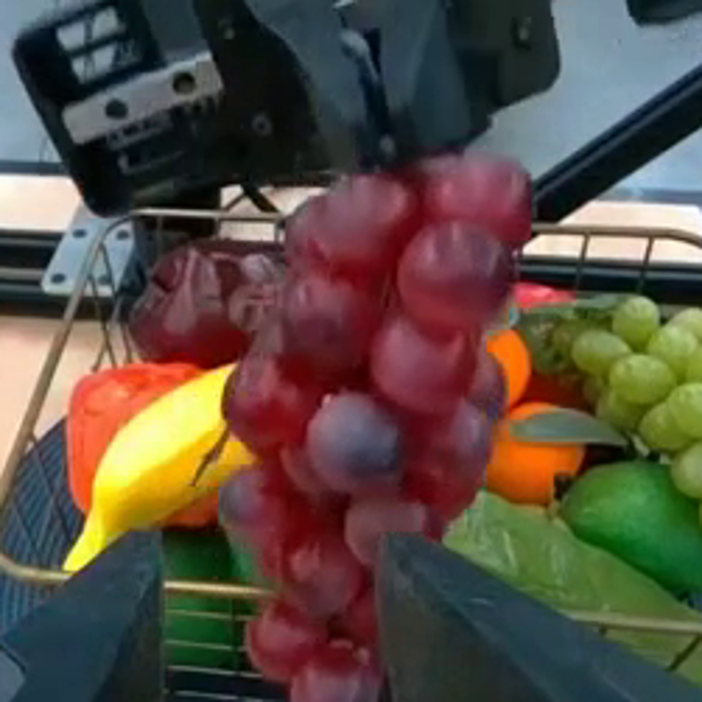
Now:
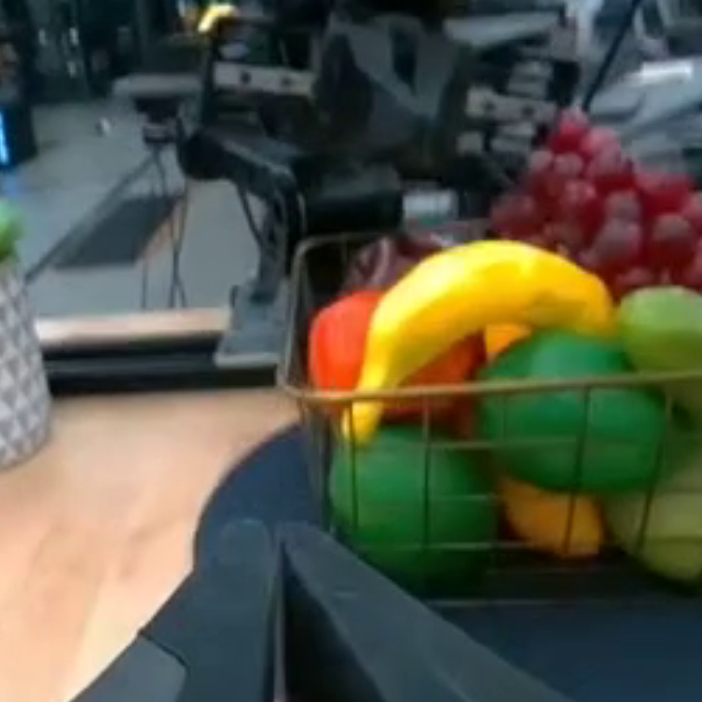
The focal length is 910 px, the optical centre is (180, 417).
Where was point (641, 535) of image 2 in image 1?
hidden
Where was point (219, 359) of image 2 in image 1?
[47, 286]
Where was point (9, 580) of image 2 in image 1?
out of view
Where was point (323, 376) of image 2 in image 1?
[71, 468]
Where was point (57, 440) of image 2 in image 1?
out of view
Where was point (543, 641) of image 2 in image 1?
out of view
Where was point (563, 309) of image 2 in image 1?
hidden
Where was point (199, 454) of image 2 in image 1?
[3, 420]
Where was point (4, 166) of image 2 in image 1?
out of view
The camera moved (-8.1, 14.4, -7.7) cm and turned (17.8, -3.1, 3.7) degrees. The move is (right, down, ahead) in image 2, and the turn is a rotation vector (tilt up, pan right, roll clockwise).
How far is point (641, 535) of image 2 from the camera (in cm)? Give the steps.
In image 1: hidden, so can't triangulate
Depth: about 37.1 cm
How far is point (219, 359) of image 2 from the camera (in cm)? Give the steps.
In image 1: (47, 286)
Lens distortion: small
Corrected for the turn = (47, 286) rotated by (-17.8, 3.1, -3.7) degrees = (98, 578)
Shift in y = 578 - 359 = 219 px
Pixels from centre = 578 - 417 = 161 px
Depth = (focal length * move down - pixels from centre * move ahead) / shift = (910 * 14.4 - 161 * (-7.7)) / 219 = (13104 - (-1239.7)) / 219 = 14343.7 / 219 = 65.5 cm
